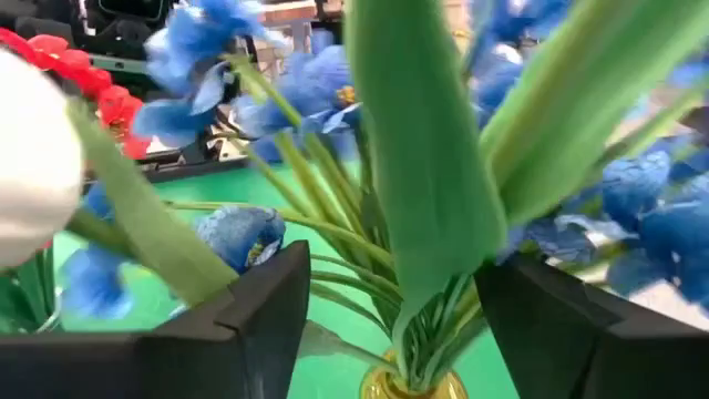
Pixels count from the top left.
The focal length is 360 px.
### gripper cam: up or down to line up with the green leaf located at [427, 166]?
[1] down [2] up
[2]

